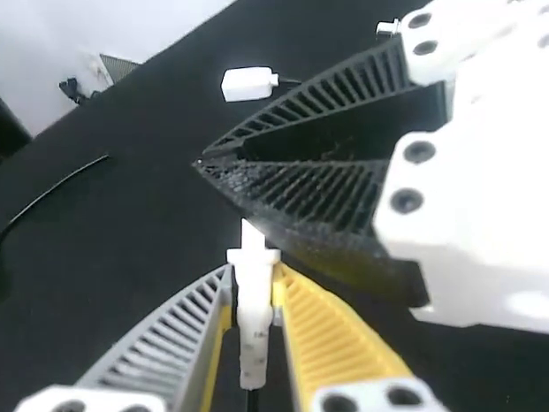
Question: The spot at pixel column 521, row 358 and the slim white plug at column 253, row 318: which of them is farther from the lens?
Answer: the spot at pixel column 521, row 358

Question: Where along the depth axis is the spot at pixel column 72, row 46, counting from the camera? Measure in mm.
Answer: 1338 mm

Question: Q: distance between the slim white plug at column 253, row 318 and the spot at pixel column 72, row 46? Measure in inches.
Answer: 59.2 in

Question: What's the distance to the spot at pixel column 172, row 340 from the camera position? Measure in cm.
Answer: 9.1 cm

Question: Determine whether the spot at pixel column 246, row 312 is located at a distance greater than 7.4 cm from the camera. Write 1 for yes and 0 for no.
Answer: 1

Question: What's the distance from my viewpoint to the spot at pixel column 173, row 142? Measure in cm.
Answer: 42.2 cm

